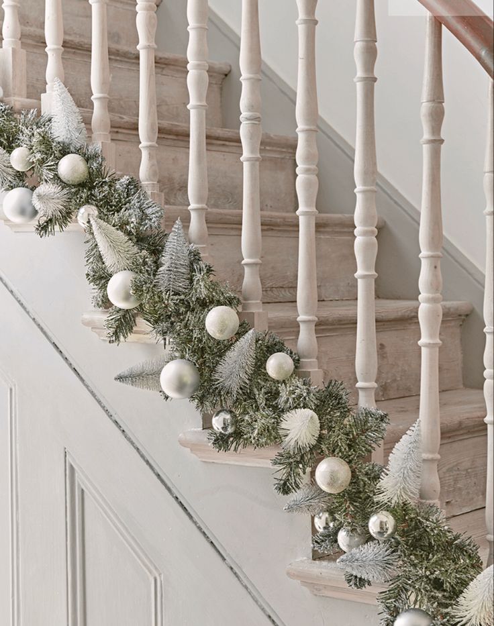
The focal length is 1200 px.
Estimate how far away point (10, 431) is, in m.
2.355
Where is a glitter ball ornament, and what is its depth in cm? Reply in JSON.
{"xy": [333, 475], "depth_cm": 179.7}
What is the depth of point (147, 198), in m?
2.021
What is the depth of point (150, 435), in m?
2.083
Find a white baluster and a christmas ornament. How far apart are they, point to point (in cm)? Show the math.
White baluster: pixel (432, 259), depth ≈ 180.7 cm
Christmas ornament: pixel (180, 379), depth ≈ 190.4 cm
Gap across the image ≈ 42.7 cm
Depth gap = 190.4 - 180.7 = 9.7 cm
Total distance = sqrt(gap across the image^2 + depth gap^2) = sqrt(42.7^2 + 9.7^2) = 43.8 cm
